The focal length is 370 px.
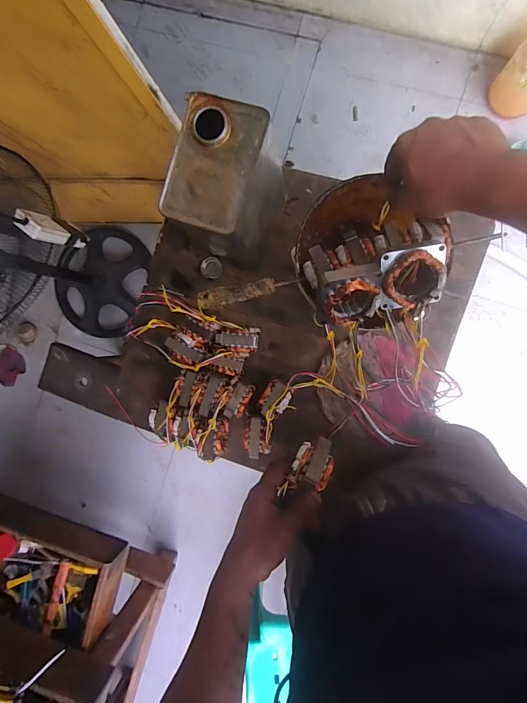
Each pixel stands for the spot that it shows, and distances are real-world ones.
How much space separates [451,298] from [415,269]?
9.56 inches

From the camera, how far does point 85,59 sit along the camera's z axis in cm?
54.8

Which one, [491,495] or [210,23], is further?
[210,23]

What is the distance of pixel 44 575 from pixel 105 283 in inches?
37.89

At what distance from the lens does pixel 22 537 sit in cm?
104.4

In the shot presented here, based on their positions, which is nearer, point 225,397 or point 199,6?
point 225,397

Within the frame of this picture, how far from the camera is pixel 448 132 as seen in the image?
0.332 meters

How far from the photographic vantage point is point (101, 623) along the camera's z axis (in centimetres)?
105.2

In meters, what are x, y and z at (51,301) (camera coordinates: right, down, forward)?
(-0.867, -0.204, 1.534)

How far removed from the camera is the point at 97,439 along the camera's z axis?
151.1 centimetres

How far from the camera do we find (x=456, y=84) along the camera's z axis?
1.292 metres

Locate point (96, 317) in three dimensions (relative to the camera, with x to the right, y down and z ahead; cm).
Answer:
(-67.6, -13.8, 151.5)

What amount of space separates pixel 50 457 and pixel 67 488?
0.489 feet

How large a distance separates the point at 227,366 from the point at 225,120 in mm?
368

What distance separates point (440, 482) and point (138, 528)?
1381 millimetres

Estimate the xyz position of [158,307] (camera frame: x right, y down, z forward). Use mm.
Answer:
(-207, -87, 737)

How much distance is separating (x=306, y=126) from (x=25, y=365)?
57.87 inches

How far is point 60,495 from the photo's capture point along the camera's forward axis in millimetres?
1620

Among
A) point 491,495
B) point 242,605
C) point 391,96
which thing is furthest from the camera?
point 391,96

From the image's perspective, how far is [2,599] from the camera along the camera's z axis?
1.098 metres

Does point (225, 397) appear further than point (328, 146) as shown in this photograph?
No

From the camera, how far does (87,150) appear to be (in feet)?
2.783

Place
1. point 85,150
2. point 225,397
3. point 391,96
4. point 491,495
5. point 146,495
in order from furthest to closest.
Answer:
1. point 146,495
2. point 391,96
3. point 85,150
4. point 225,397
5. point 491,495
